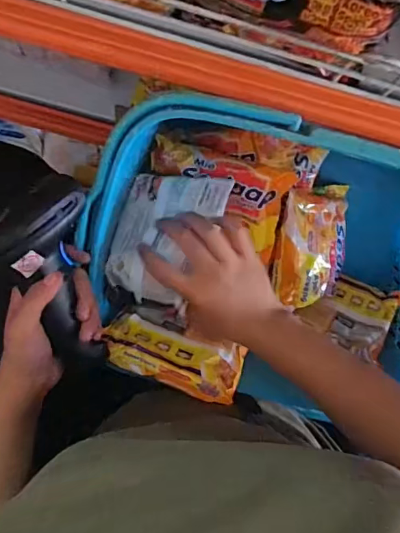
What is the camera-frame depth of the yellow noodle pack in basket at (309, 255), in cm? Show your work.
Opposite edges: (320, 187), (297, 310)
Physical span parallel to the image plane ≈ 14.5 cm
Apparent span = √((320 - 297)² + (310 - 187)²) = 125 px
Focal length ≈ 470 px
Distance from the camera = focal length × physical span / apparent span = 470 × 14.5 / 125 = 54.5 cm
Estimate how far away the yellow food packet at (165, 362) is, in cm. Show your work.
Opposite edges: (104, 327), (240, 379)
Physical span parallel to the image plane ≈ 14.8 cm
Apparent span = √((240 - 104)² + (379 - 327)²) = 146 px
Distance from the camera = focal length × physical span / apparent span = 470 × 14.8 / 146 = 47.6 cm
